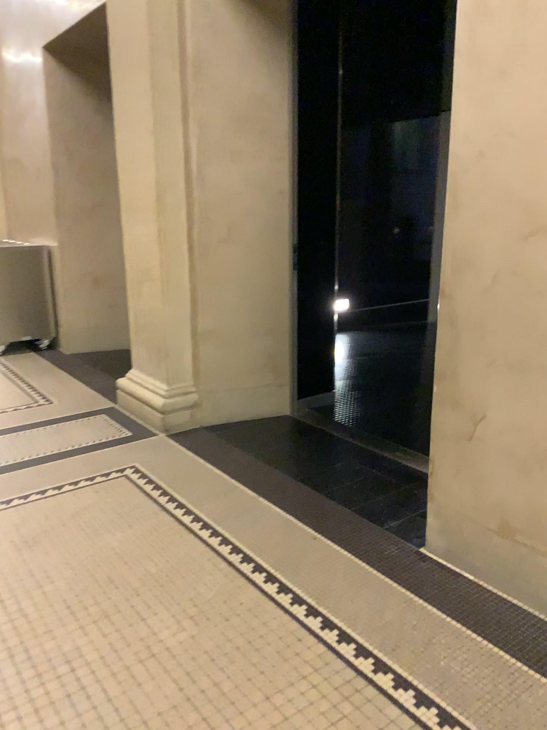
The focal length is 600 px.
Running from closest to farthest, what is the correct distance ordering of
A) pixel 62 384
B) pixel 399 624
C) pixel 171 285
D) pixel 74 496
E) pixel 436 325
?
pixel 399 624 → pixel 436 325 → pixel 74 496 → pixel 171 285 → pixel 62 384

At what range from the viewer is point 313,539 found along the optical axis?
251cm

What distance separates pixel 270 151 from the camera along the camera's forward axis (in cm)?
363

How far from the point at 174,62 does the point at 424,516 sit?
272 centimetres

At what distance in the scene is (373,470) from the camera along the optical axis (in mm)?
3156

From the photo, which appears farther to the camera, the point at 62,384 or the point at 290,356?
the point at 62,384

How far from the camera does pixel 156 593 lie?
216 centimetres

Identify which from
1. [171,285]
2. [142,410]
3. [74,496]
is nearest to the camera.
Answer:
[74,496]

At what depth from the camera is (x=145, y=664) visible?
182 cm

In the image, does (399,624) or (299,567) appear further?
(299,567)

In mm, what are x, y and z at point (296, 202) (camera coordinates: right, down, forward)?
(150, -963, 3770)

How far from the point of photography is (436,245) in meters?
2.17

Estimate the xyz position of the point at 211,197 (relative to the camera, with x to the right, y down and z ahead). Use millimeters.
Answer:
(-362, -941, 3551)

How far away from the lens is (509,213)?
1.90 meters

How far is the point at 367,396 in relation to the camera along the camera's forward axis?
3670mm

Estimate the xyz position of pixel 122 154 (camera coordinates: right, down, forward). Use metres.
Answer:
(-0.91, -1.23, 3.67)

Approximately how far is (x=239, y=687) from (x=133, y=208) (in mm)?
2810

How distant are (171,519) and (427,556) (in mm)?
1101

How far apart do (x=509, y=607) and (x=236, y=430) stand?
202 cm

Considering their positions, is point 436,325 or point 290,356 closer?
point 436,325

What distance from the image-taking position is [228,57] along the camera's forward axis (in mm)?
3404

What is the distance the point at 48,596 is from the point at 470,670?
143 centimetres

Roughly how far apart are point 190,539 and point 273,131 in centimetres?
240
